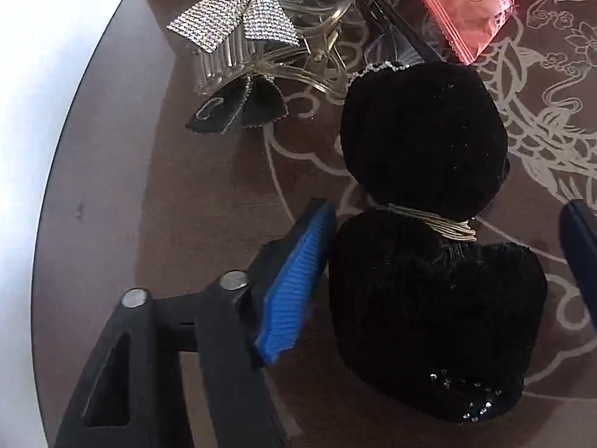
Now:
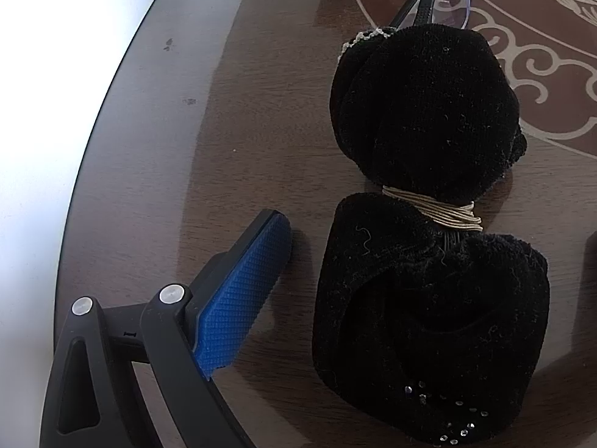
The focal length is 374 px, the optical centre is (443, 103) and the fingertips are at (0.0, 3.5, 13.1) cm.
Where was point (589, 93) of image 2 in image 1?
[560, 319]
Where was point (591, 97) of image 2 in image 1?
[561, 325]
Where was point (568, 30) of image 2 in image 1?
[540, 225]
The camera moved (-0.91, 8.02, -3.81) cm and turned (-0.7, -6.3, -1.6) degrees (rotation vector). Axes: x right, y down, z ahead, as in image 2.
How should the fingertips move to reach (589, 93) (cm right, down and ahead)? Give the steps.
Match in image 1: (560, 319)
Lens distortion: too large to triangulate
Estimated depth ≈ 14.5 cm
Right of the camera ≈ 6.0 cm
Down from the camera ≈ -0.4 cm
Offset = (right, down, depth) - fingertips = (6.0, -0.4, 14.5) - (0.0, 3.5, 13.1) = (6.0, -3.9, 1.4) cm
Would closing now pinch that exact spot? no
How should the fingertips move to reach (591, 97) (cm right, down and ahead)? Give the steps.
Match in image 1: (561, 325)
Lens distortion: too large to triangulate
Estimated depth ≈ 14.4 cm
Right of the camera ≈ 6.0 cm
Down from the camera ≈ -0.2 cm
Offset = (right, down, depth) - fingertips = (6.0, -0.2, 14.4) - (0.0, 3.5, 13.1) = (6.0, -3.7, 1.3) cm
Would closing now pinch that exact spot? no
